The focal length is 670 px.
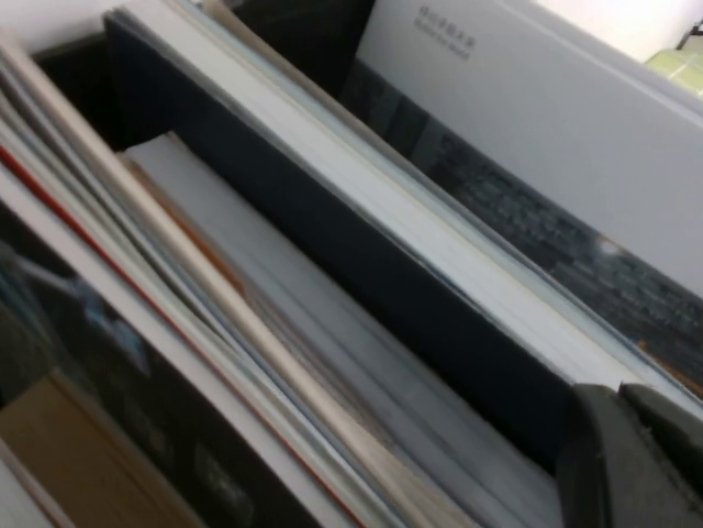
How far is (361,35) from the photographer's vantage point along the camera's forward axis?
267 millimetres

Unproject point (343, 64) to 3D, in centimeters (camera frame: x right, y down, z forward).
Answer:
(-0.4, -8.3, 27.0)

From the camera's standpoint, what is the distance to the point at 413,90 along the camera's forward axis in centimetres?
26.3

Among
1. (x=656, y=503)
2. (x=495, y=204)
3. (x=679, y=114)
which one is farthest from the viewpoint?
(x=495, y=204)

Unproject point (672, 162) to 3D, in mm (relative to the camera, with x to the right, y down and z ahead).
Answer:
(104, -35, 219)

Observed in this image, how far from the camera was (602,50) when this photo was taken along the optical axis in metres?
0.221

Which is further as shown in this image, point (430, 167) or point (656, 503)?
point (430, 167)

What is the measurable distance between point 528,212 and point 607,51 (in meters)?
0.063

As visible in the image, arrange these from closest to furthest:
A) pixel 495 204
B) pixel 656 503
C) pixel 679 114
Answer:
pixel 656 503 < pixel 679 114 < pixel 495 204

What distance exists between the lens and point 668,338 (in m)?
0.249

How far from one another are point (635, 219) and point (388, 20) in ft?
0.385

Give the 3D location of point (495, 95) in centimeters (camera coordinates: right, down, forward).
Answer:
(5.2, -6.4, 24.4)

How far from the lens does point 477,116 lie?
25.1 cm

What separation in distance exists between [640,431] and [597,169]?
15.8cm

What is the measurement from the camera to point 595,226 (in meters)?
0.243

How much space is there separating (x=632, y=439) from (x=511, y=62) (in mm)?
173

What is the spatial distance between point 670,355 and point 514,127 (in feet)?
0.339

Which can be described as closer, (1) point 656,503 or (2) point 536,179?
(1) point 656,503

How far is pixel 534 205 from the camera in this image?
0.831ft

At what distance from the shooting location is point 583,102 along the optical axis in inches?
8.91

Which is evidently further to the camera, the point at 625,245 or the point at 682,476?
the point at 625,245

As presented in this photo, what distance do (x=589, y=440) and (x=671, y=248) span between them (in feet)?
0.521

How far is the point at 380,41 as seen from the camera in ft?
0.863
